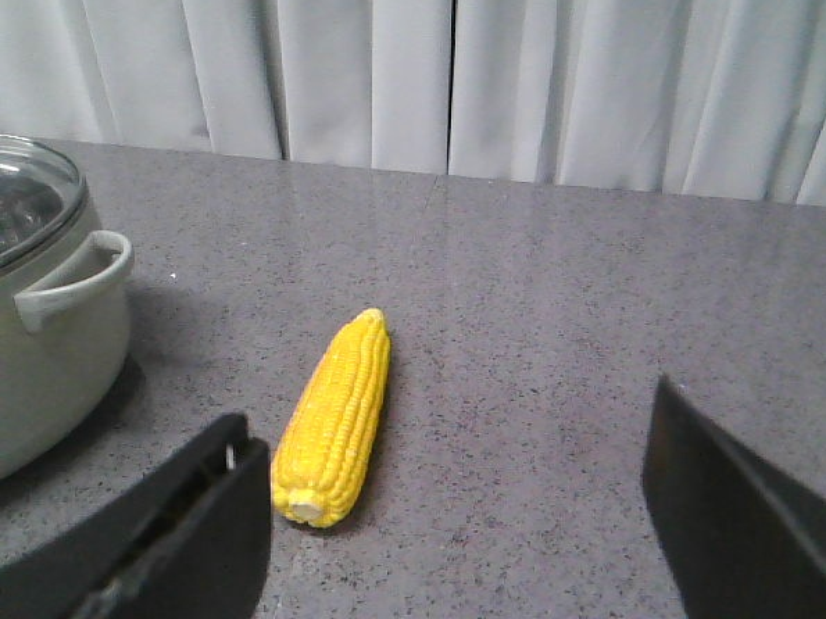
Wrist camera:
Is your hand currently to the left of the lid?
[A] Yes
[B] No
[B] No
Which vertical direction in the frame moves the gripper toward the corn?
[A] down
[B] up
[A] down
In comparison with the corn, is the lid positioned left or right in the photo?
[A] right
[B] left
[B] left
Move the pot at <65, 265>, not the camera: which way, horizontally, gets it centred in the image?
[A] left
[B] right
[B] right
